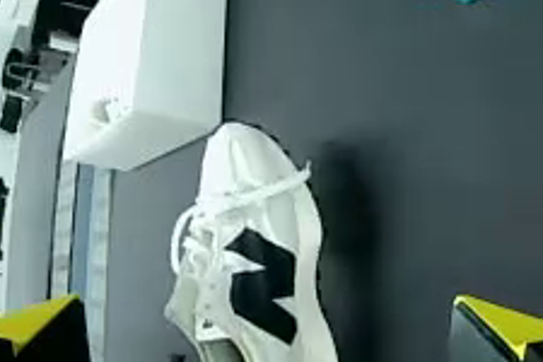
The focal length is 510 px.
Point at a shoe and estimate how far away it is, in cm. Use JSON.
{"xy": [247, 240], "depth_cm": 41.0}
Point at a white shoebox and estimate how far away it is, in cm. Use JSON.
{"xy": [146, 100], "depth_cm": 66.4}
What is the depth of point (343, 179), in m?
0.51
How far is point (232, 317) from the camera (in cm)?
37.3
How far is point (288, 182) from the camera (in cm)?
43.6
